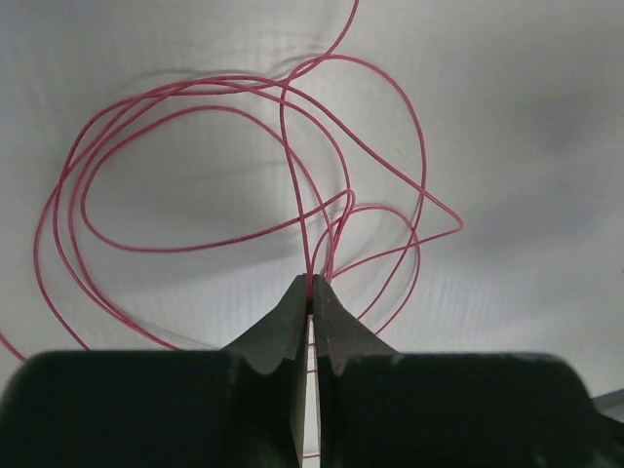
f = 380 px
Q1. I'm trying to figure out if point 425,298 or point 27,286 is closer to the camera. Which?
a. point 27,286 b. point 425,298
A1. a

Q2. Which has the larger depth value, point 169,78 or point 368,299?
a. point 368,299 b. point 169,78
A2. a

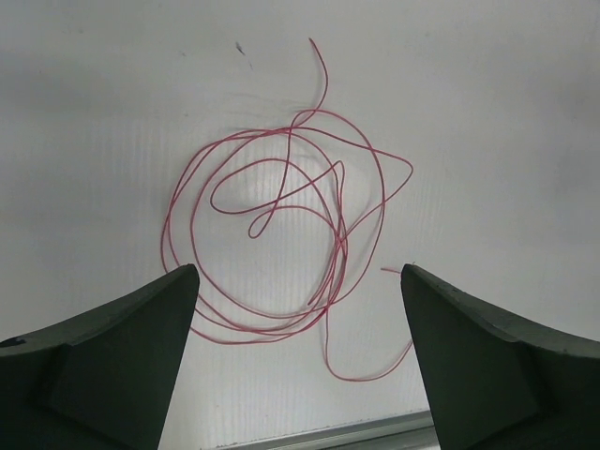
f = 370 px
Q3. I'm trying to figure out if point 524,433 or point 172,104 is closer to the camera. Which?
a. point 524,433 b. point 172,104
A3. a

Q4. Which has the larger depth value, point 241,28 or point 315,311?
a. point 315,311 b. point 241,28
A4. a

